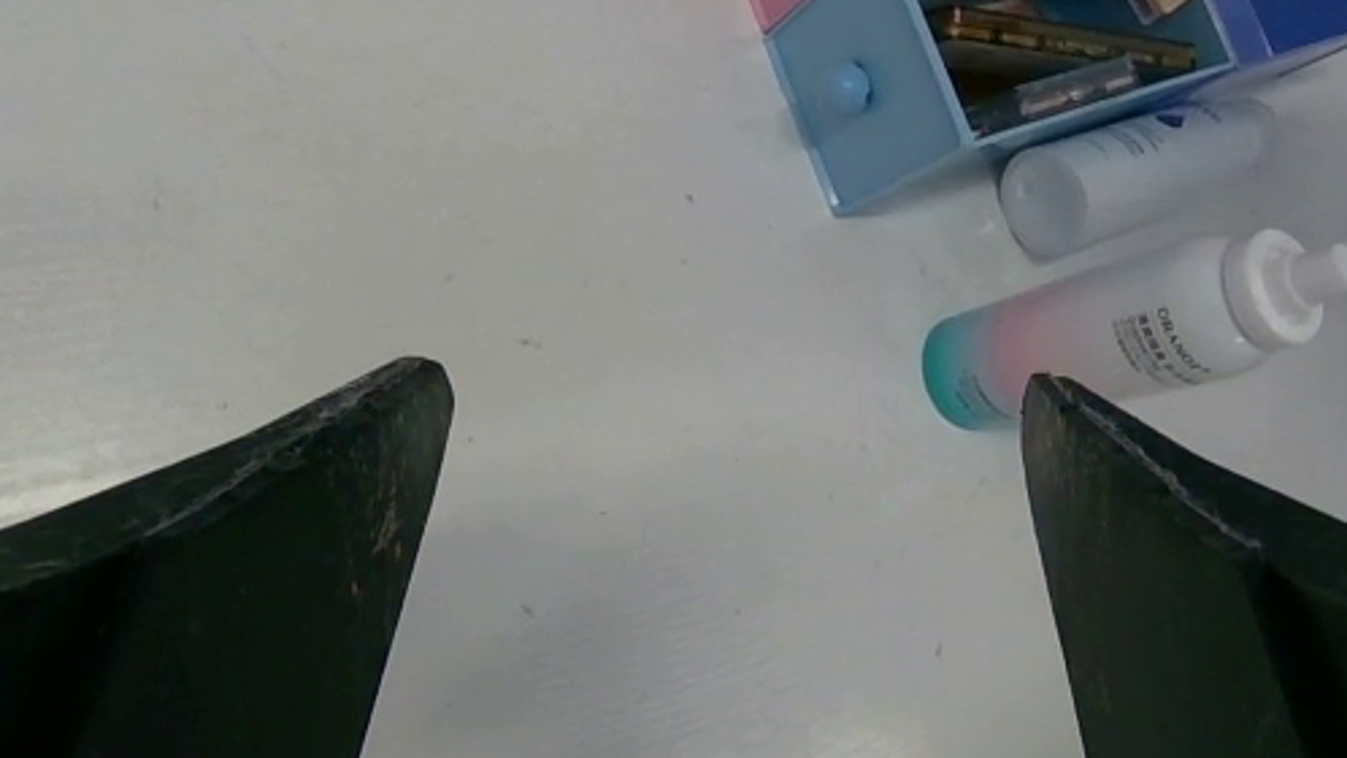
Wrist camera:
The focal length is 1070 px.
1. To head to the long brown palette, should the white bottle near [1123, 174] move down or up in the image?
up
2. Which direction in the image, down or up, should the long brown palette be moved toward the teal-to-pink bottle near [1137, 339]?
down
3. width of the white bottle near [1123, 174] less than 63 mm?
yes
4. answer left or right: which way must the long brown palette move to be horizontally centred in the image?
left
